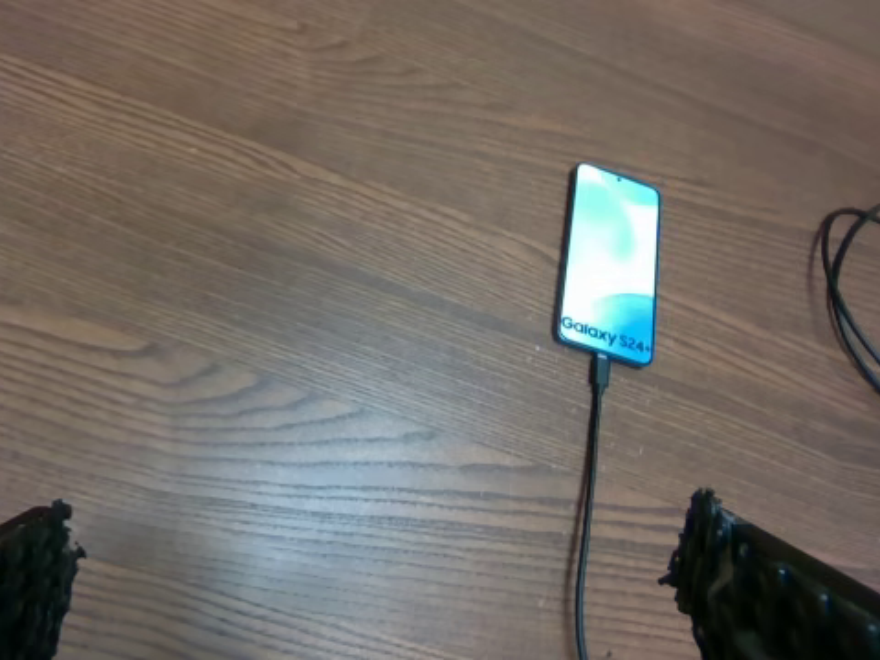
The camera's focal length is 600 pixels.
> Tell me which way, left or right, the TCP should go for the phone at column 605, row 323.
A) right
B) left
A) right
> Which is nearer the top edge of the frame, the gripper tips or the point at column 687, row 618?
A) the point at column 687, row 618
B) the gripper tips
B) the gripper tips
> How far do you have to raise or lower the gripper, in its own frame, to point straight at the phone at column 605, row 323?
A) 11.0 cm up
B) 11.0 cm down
B) 11.0 cm down
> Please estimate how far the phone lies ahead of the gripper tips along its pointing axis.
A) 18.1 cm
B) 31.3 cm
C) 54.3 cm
B) 31.3 cm
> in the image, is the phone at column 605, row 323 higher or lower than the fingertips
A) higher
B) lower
A) higher
